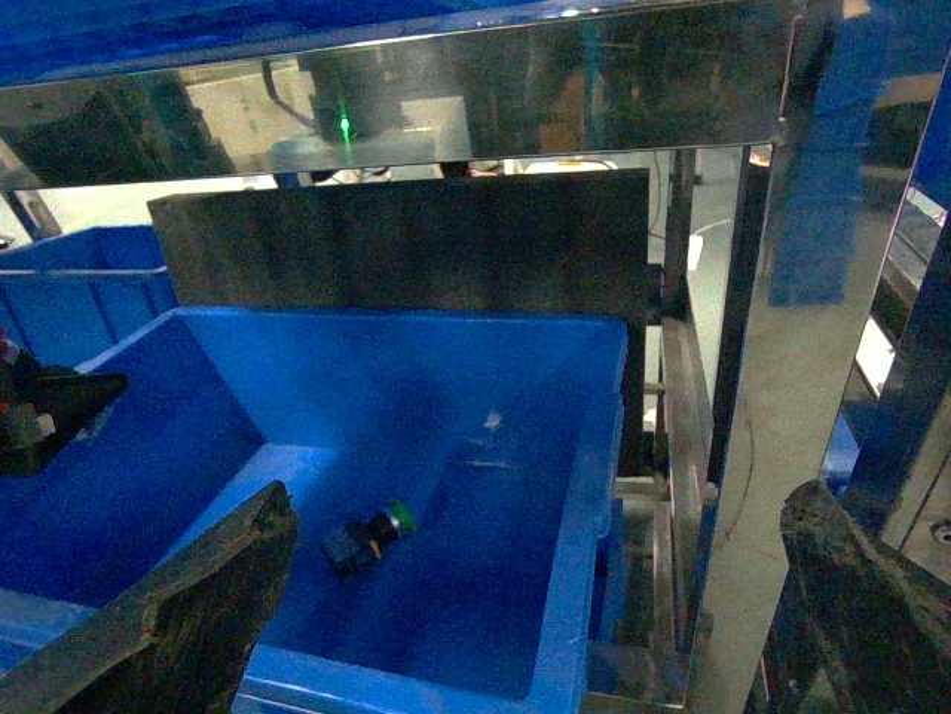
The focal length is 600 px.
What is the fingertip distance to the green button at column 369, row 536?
43 centimeters from the fingertips.
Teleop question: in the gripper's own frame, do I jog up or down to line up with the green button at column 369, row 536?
Go down.
